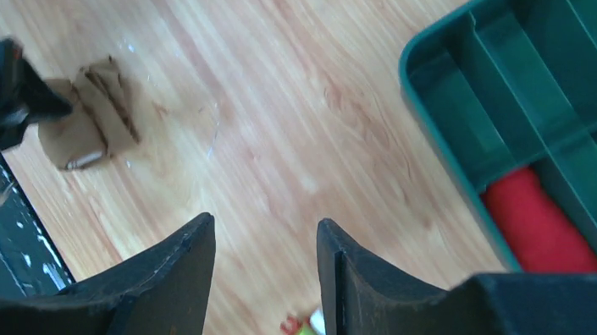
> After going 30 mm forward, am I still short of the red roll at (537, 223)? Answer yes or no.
yes
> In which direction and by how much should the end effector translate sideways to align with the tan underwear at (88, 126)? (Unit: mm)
left 198
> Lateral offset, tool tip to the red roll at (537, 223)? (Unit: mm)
right 203
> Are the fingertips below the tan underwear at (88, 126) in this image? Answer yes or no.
yes
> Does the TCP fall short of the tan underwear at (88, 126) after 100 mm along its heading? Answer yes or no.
yes
